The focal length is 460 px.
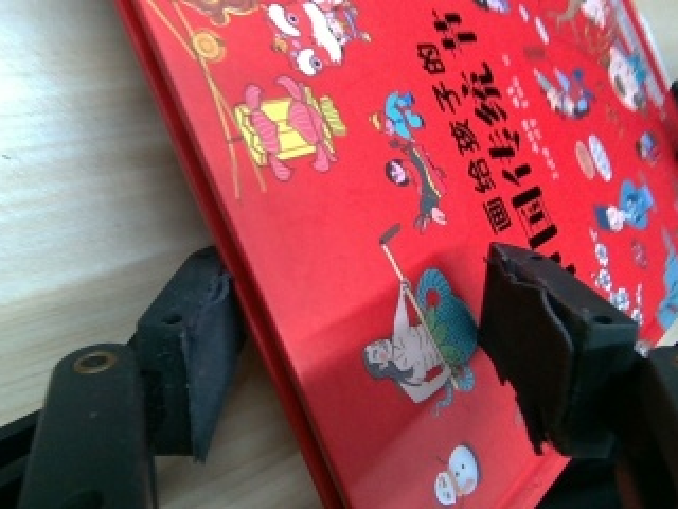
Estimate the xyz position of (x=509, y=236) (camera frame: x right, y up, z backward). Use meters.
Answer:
(0.050, 0.005, -0.137)

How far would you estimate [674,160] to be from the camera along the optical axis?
8.81 inches

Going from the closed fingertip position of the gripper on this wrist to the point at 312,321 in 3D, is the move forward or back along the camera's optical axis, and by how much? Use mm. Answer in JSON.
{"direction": "back", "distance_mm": 27}

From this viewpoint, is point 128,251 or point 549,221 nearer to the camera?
point 128,251

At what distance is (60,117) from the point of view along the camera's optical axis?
106 millimetres

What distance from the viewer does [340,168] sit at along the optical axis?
9.8cm

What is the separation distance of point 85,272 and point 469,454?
9.4cm

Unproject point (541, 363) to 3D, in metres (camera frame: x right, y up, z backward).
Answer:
(0.035, -0.019, -0.081)

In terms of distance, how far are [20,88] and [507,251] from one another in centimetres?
11.5

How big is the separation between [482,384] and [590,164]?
0.381ft

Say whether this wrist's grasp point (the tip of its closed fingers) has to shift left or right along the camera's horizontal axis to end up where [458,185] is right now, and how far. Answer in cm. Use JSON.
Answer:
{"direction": "right", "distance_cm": 2.6}

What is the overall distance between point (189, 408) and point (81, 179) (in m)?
0.07

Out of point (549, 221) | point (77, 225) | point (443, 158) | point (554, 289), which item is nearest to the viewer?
point (554, 289)

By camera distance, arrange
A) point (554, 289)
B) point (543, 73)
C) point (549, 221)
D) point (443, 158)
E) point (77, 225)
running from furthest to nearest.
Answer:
point (543, 73)
point (549, 221)
point (443, 158)
point (77, 225)
point (554, 289)

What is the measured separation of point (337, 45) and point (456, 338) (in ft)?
0.24

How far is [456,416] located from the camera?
0.10 meters

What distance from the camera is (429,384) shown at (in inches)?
3.87

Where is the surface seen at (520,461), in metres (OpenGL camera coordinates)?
(0.044, -0.051, -0.114)

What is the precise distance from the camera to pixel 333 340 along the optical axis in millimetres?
88

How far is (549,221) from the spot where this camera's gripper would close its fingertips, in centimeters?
8.0

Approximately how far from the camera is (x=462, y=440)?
0.330 feet

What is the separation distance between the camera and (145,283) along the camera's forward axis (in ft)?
0.35

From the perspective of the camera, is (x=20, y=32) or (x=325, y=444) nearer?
(x=325, y=444)

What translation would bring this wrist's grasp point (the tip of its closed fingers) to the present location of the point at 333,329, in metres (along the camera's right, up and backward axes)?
(-0.007, -0.007, 0.025)

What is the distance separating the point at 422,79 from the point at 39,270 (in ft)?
0.35

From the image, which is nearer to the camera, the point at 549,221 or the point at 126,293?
the point at 126,293

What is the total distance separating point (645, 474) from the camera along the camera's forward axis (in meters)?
0.06
